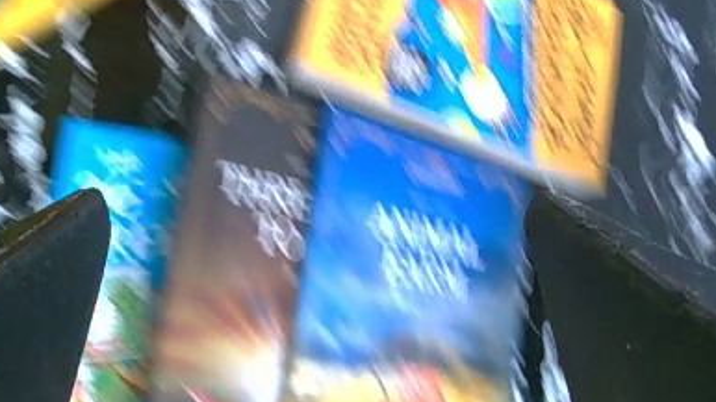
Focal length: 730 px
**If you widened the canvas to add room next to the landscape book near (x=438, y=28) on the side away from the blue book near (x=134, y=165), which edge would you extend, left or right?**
right

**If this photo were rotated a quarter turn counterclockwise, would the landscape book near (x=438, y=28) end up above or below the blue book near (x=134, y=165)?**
above

